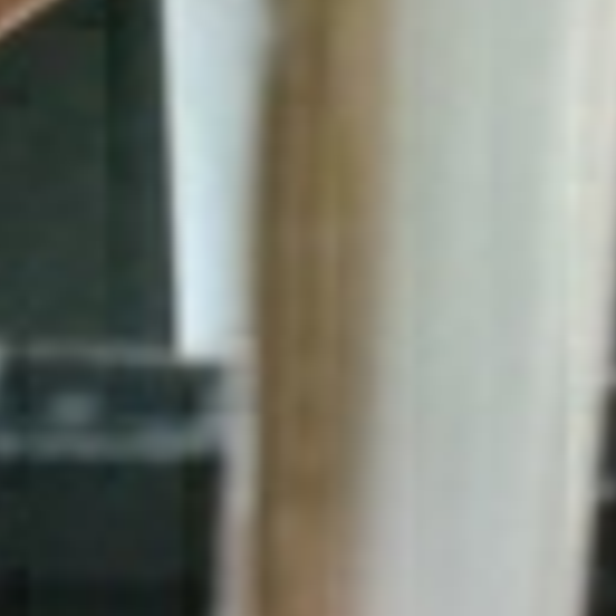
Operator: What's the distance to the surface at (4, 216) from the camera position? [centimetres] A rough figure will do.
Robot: 64 centimetres
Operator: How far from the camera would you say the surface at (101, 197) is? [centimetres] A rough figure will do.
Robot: 64 centimetres
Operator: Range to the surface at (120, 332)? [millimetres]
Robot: 659 millimetres
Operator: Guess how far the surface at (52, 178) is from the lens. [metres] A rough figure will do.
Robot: 0.64 metres
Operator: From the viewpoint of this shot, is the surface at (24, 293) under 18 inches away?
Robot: no
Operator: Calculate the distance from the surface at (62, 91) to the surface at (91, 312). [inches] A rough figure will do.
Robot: 4 inches
